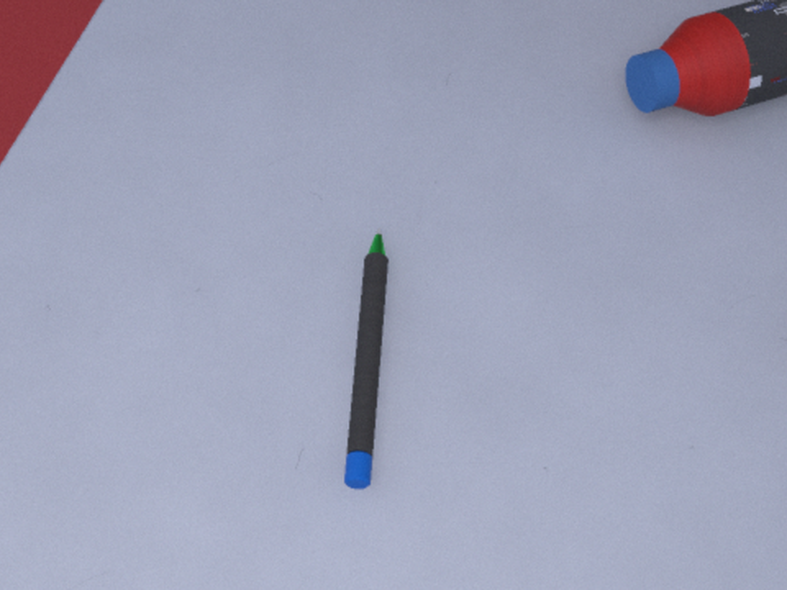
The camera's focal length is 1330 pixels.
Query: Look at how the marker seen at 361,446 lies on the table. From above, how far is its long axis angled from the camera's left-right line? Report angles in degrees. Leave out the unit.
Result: 86
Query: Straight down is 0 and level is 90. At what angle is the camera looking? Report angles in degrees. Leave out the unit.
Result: 34
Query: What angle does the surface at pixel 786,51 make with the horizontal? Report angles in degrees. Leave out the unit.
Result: 45
